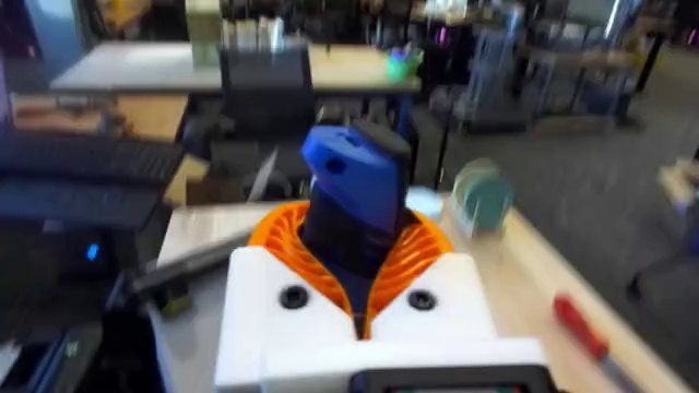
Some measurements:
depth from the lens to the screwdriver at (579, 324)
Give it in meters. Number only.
0.63

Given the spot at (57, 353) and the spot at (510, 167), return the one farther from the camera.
spot at (510, 167)

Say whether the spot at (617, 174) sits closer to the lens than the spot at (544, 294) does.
no

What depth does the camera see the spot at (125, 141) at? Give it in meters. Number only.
0.98

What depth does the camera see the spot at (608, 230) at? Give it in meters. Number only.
2.50

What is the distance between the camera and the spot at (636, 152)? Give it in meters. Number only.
3.69

